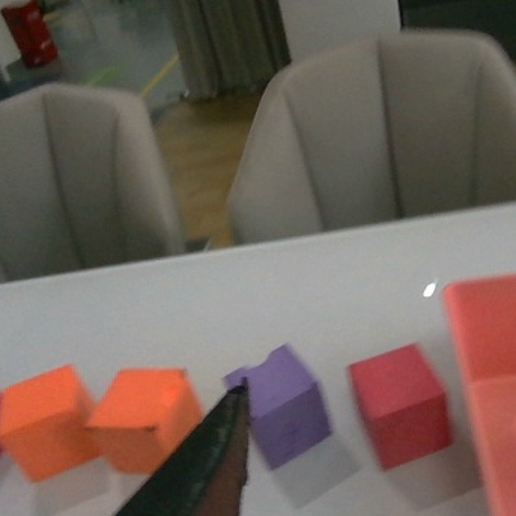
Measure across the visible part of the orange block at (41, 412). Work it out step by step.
Real size ≈ 8.2 cm
Endpoints: (28, 380), (64, 469)
Size in the image = √((64 − 28)² + (469 − 380)²) = 96 px
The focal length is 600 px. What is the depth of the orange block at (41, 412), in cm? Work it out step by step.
Distance from the camera = focal length × real size / size in the image = 600 × 8.2 / 96 = 51.2 cm
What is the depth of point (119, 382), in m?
0.494
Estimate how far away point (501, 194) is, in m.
0.880
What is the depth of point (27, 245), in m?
1.013
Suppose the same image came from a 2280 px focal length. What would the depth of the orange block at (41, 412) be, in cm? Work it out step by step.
Distance from the camera = focal length × real size / size in the image = 2280 × 8.2 / 96 = 194.8 cm
